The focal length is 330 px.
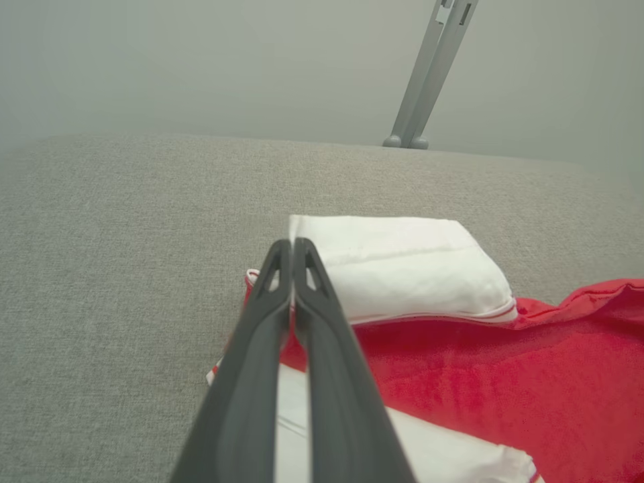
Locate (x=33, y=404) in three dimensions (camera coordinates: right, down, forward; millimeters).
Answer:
(-157, 90, 159)

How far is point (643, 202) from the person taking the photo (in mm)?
439

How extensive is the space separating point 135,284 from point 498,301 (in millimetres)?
220

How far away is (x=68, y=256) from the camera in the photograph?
22.3 cm

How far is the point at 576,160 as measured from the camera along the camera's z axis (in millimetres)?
848

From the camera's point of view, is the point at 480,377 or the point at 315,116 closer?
the point at 480,377

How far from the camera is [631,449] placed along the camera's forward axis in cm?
20.5

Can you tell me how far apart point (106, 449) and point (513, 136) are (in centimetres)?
89.2

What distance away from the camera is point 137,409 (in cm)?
16.9

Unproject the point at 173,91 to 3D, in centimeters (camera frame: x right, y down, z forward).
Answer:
(-28.3, -28.8, 58.5)

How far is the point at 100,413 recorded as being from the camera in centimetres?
16.4

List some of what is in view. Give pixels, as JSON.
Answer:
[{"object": "sleeve", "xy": [404, 265]}]

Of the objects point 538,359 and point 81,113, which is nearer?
point 538,359

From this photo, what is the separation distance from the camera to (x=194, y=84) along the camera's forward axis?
1.913ft

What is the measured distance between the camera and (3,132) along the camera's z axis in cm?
57.6

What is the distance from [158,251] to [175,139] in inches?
7.34

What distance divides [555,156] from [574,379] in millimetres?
778

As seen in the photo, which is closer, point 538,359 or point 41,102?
point 538,359
